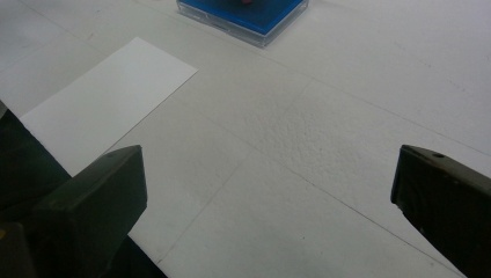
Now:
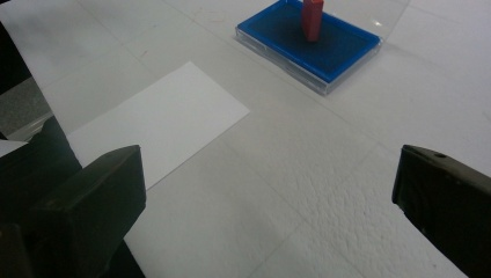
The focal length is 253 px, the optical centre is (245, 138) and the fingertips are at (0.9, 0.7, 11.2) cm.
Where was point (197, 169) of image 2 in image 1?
[153, 125]
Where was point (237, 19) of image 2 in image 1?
out of view
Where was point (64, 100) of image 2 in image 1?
[12, 87]
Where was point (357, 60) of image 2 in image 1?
[288, 13]
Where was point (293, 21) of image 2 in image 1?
out of view
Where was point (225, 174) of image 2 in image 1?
[179, 124]
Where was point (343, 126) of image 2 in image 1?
[281, 70]
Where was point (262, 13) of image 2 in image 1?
out of view
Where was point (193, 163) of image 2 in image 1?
[149, 121]
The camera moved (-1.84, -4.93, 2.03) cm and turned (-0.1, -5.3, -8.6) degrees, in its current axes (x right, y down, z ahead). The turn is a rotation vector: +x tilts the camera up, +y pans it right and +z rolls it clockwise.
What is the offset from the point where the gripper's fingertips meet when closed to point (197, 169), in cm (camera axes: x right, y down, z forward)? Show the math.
In image 1: (153, 125)
Lens distortion: small
Without the rotation = (153, 125) rotated by (0.1, 5.3, 8.6) degrees = (182, 113)
Disparity in y = 113 - 169 = -56 px
Pixels from centre = 113 - 138 = -25 px
Depth = (focal length * move down - pixels from centre * move ahead) / disparity = (253 * (-4.93) - (-25) * 2.03) / (-56) = (-1247.29 - (-50.75)) / (-56) = -1196.54 / (-56) = 21.4 cm
Right of the camera = (x - centre x) * depth / focal length = (197 - 245) * 21.4 / 253 = -4.1 cm
Down from the camera = (y - centre y) * depth / focal length = (169 - 138) * 21.4 / 253 = 2.6 cm
Offset = (right, down, depth) - fingertips = (-4.1, 2.6, 21.4) - (0.9, 0.7, 11.2) = (-5.0, 1.9, 10.2) cm
Between the fingers? no
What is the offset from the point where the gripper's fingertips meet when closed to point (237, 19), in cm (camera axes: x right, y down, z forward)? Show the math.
In image 1: out of view, so can't triangulate
Depth ~ 32.6 cm
Right of the camera ~ -0.9 cm
Down from the camera ~ -15.5 cm
Offset = (right, down, depth) - fingertips = (-0.9, -15.5, 32.6) - (0.9, 0.7, 11.2) = (-1.8, -16.2, 21.4) cm
Between the fingers? no
